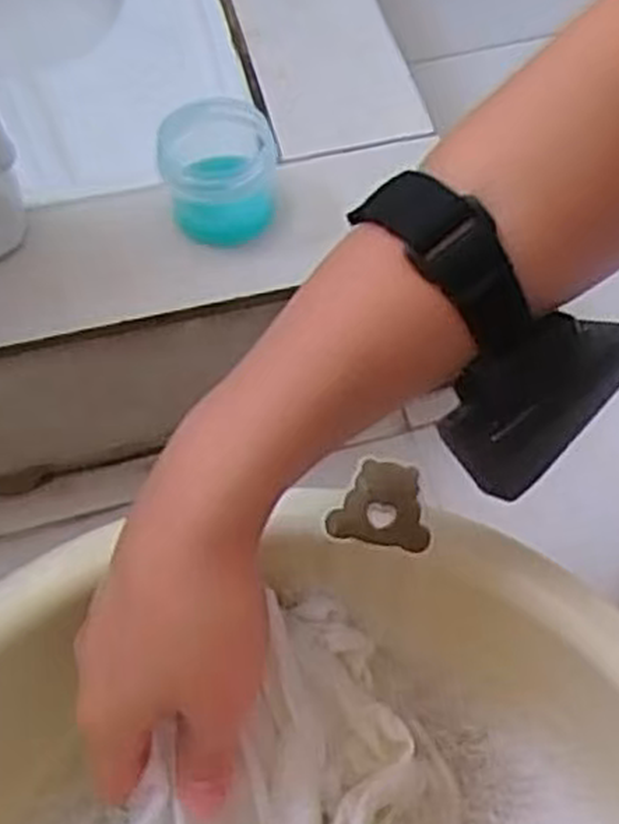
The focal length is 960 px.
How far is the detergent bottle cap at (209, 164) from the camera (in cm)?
46.4
